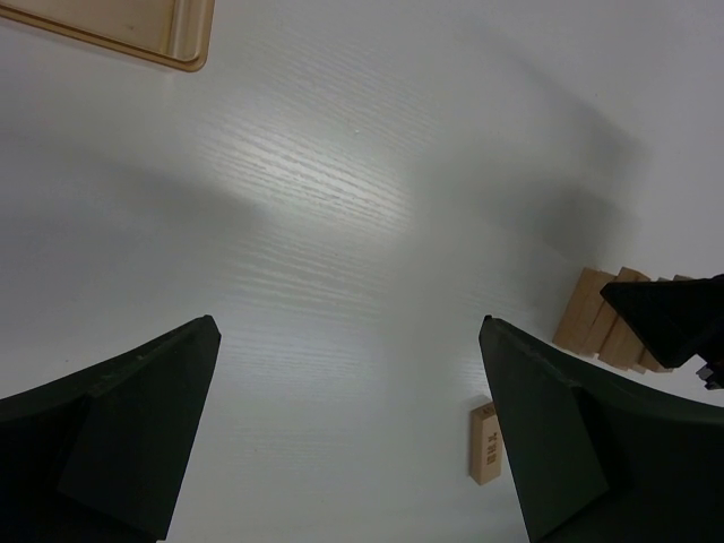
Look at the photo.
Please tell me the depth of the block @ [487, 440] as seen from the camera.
0.379 metres
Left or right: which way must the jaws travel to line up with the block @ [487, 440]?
right
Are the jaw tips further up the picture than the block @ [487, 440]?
yes
